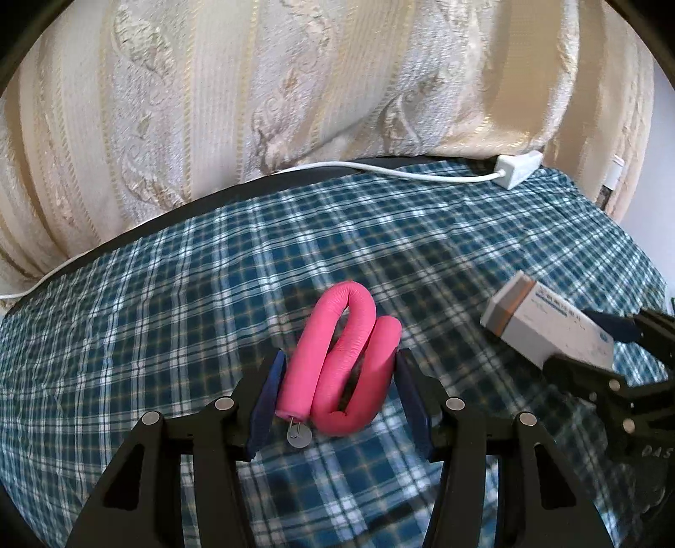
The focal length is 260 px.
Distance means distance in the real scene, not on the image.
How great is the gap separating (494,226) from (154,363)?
1.073ft

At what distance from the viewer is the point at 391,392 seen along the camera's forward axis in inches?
5.23

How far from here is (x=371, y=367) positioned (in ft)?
0.358

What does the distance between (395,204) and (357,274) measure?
109 millimetres

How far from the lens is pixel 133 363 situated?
0.465 feet

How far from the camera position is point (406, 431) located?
11.7 centimetres

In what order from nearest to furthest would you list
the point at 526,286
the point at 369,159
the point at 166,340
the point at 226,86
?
the point at 526,286 → the point at 166,340 → the point at 226,86 → the point at 369,159

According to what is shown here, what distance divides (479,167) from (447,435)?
1.294ft

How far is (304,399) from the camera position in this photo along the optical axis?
99 mm

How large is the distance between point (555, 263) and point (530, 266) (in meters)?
0.043

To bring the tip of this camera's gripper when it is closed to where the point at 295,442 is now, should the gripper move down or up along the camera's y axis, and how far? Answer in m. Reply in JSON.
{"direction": "down", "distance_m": 0.042}

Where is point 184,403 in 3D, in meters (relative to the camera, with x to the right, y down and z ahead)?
(-0.094, 0.072, 0.127)

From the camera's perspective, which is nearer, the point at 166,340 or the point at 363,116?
the point at 166,340

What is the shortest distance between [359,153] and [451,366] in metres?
0.286

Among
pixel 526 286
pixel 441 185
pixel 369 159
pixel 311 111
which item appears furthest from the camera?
pixel 369 159

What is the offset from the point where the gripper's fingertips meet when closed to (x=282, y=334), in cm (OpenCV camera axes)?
(-3.5, -0.4, 2.9)

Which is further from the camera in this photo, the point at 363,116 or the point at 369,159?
the point at 369,159

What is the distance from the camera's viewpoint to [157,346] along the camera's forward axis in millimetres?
152

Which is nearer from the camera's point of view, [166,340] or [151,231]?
[166,340]

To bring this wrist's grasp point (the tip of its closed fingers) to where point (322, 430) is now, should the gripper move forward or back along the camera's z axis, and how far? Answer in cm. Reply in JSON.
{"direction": "back", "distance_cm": 3.2}

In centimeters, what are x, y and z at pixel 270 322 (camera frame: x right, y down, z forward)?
(-4.5, 2.4, 16.6)

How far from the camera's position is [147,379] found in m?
0.135

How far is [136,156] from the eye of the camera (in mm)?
200

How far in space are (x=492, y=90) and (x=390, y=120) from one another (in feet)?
0.710

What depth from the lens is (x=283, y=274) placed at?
0.637 ft

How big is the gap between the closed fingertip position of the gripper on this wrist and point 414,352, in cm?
5.0

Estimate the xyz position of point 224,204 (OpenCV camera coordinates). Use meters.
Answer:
(-0.133, -0.095, 0.272)
